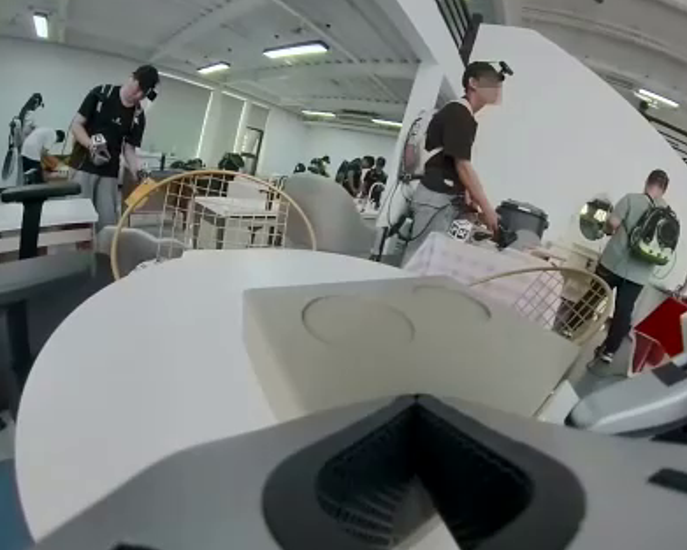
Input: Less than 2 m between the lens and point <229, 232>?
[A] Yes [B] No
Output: [A] Yes
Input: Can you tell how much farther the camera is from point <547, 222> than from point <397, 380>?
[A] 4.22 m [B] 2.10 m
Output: [B] 2.10 m
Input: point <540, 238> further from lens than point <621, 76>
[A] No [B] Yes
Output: [A] No
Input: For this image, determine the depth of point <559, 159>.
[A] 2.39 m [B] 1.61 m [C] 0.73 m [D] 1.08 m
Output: [A] 2.39 m
